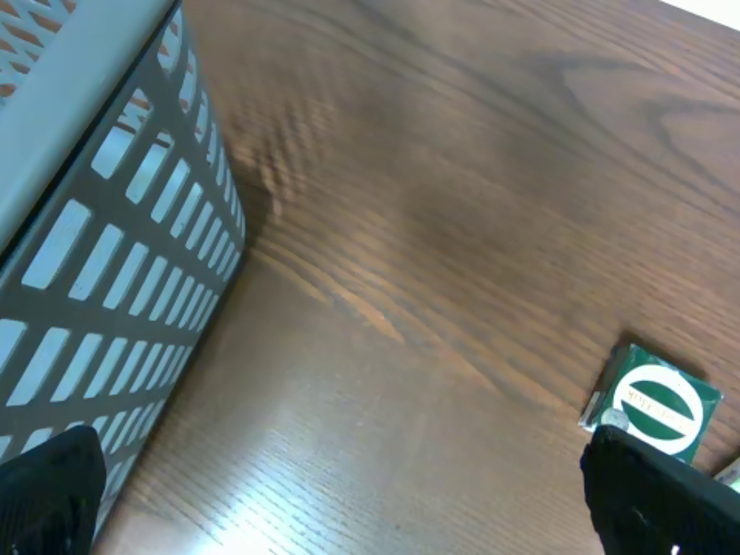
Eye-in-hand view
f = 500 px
What's the depth to point x=406, y=466?
Answer: Maybe 0.343 meters.
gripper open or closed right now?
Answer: Open, fingers wide apart.
How much distance lies between the gray basket at x=25, y=232 and point x=406, y=330, point to point?
Answer: Roughly 0.277 meters.
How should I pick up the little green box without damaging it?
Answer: Grip it lightly by its opposite sides so the thin box doesn't get crushed.
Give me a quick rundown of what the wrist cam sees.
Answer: A brown wood-grain surface fills most of the view, with a slotted gray-blue plastic basket on the left. A small green box with a white round logo sits at the lower right, next to something pale that is cut off by the frame edge. Two black gripper fingers show in the bottom corners.
What depth does the camera see the gray basket at x=25, y=232 at?
Answer: It's roughly 0.111 meters from the lens.
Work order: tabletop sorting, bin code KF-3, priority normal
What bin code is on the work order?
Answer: The bin code is KF-3.
Is point x=407, y=515 at less than 0.5 meters from the camera?
Answer: Yes.
